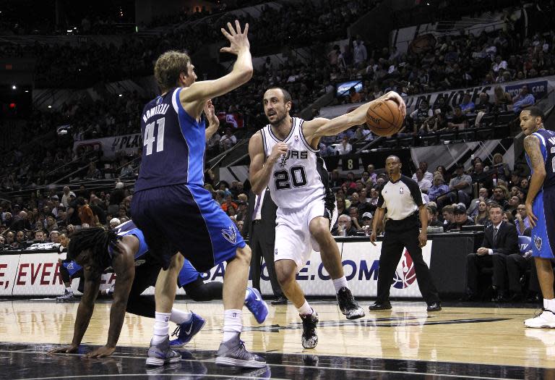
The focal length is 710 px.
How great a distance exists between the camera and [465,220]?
11.8 metres

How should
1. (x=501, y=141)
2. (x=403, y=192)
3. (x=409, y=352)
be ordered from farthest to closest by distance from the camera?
(x=501, y=141)
(x=403, y=192)
(x=409, y=352)

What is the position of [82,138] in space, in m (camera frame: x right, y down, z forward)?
(-8.63, -2.27, 31.69)

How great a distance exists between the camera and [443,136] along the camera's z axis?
56.2ft

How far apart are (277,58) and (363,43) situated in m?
5.10

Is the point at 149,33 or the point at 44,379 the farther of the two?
the point at 149,33

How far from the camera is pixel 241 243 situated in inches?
192

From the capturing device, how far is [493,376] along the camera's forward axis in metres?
4.13

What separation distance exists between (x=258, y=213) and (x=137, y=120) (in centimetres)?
2095

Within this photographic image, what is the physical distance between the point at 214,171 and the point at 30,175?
1231 cm

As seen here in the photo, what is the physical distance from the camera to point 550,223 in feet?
23.3

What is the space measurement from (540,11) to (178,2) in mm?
24322

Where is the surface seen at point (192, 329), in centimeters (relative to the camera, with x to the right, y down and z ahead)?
(-73, 120, 613)

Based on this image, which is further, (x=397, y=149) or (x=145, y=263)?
(x=397, y=149)

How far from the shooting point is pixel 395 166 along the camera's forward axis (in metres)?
10.1

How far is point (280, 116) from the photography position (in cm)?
607

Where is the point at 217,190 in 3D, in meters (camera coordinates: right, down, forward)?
(-1.45, 0.02, 17.38)

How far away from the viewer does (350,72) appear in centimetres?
2506

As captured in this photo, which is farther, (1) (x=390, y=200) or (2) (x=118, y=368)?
(1) (x=390, y=200)

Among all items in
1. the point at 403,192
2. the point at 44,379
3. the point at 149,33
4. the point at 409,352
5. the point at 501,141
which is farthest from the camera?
the point at 149,33

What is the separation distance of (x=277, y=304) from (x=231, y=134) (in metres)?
14.2

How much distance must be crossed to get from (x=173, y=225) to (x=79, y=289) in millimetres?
9055

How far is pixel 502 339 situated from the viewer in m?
6.14
